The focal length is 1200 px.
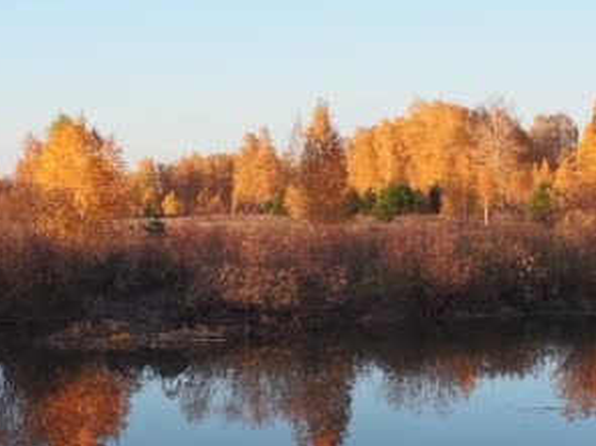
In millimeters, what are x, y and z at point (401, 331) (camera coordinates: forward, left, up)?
(28777, -2446, -2593)

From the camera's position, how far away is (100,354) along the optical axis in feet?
83.7

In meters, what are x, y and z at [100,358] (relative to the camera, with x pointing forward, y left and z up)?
(24.91, 4.11, -2.81)

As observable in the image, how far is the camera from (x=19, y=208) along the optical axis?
32084 mm

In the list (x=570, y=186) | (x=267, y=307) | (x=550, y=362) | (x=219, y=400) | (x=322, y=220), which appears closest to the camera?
(x=219, y=400)

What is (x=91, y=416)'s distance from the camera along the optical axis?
18.6 meters

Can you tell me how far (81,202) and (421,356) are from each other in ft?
45.1

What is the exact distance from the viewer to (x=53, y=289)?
95.3ft

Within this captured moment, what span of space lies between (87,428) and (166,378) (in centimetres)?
474

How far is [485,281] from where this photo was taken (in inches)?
1250

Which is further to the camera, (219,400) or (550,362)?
(550,362)

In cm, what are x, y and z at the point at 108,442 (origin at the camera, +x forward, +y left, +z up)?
(1689, 267, -309)

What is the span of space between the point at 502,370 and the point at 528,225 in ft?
41.0

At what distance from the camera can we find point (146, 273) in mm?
30119

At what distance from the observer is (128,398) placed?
2032 cm

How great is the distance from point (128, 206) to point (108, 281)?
1172 cm

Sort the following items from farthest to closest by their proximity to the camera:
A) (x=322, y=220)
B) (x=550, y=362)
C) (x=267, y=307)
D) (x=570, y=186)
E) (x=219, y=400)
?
(x=570, y=186) → (x=322, y=220) → (x=267, y=307) → (x=550, y=362) → (x=219, y=400)

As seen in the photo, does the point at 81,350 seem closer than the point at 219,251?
Yes

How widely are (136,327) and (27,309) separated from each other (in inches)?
108

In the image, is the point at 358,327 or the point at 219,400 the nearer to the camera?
the point at 219,400

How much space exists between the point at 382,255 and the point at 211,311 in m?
5.24

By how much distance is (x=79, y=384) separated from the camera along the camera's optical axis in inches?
842

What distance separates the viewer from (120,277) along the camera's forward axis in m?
29.7
